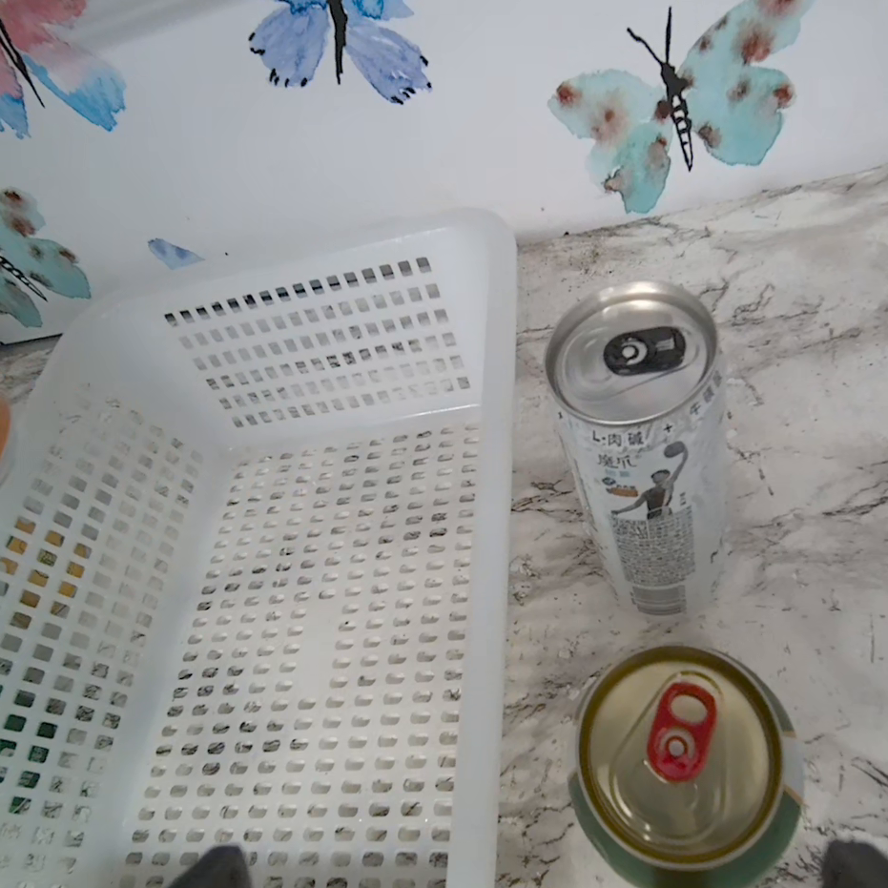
### Sharing only one half of the picture, left or right, which half would mostly leave out the tall silver can @ (x=642, y=451)?
left

### Is the claim 'the tall silver can @ (x=642, y=451) is not on the left side of the photo' correct?
yes

